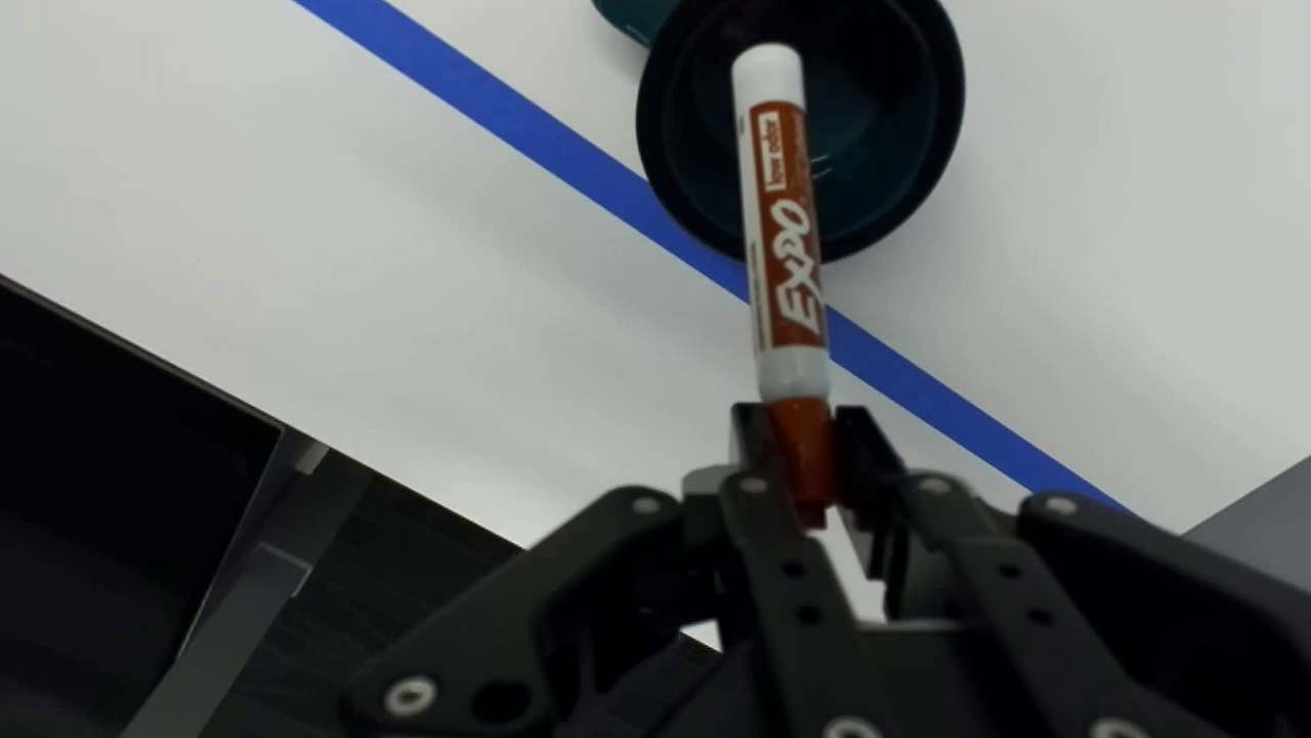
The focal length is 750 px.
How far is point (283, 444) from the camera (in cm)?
74.0
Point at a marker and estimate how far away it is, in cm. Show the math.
Position in the image: (787, 226)
Edges: (749, 289), (818, 283)
Size in the image = √((818 − 749)² + (289 − 283)²) = 69 px
True size ≈ 1.6 cm
Depth = focal length × true size / size in the image = 750 × 1.6 / 69 = 17.4 cm
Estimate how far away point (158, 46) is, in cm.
34.0
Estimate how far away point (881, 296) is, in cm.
36.7
